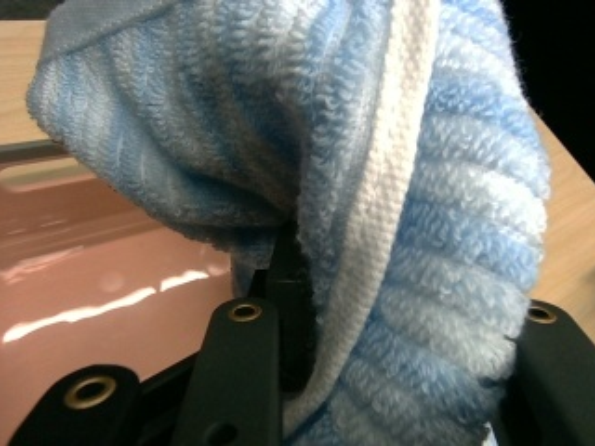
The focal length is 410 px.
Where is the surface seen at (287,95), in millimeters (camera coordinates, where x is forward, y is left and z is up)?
(70, 2, 22)

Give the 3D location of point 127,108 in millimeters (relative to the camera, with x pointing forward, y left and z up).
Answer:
(92, 37, 25)

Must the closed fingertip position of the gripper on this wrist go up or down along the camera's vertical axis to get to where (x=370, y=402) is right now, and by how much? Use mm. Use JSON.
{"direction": "down", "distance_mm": 22}

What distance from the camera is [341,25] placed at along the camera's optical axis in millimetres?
67

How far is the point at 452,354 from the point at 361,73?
0.047 meters

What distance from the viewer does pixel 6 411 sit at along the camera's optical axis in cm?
25.3

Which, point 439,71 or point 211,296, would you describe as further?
point 211,296

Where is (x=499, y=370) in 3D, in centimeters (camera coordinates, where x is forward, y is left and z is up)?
(6.2, -3.2, -2.4)

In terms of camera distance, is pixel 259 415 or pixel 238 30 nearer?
pixel 259 415

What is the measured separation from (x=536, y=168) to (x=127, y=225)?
315 millimetres

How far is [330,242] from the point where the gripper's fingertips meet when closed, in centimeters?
4.3

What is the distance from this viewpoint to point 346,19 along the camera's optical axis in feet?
0.220

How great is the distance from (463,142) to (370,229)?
0.067 feet

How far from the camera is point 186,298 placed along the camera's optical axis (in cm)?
31.5

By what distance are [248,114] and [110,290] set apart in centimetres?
26.7

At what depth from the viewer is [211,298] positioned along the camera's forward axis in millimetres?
320

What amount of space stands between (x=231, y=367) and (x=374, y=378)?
0.077 ft

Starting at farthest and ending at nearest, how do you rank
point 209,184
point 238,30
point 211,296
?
point 211,296 → point 209,184 → point 238,30

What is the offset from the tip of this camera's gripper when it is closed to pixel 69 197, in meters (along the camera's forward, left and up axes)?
(0.190, 0.181, 0.025)

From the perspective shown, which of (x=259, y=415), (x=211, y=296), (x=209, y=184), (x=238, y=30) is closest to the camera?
(x=259, y=415)

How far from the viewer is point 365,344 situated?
0.068m

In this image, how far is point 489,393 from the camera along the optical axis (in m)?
0.062

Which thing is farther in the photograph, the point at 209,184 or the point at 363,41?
the point at 209,184

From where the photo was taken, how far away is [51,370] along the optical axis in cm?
27.1

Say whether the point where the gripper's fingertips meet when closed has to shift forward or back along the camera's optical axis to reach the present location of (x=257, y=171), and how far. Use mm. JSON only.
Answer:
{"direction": "back", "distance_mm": 23}

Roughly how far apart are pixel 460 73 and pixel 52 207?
31.1 cm

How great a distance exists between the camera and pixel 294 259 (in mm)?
86
